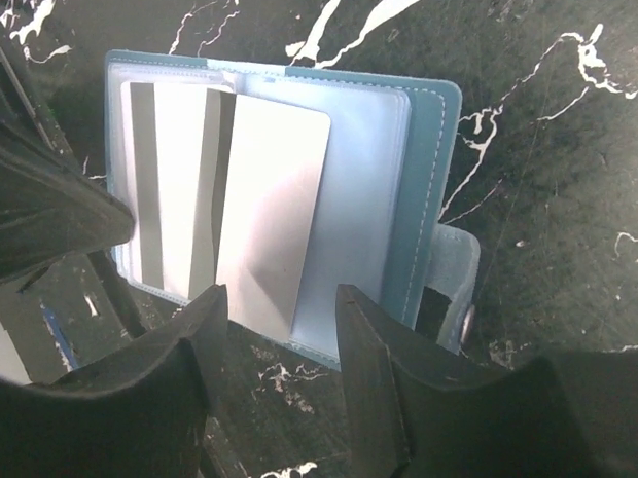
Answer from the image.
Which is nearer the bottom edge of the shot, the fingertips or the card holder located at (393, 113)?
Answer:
the fingertips
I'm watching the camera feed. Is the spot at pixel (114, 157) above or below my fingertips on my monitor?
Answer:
above
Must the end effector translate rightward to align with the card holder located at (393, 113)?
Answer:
yes
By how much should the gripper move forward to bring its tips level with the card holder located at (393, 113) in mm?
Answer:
about 23 mm
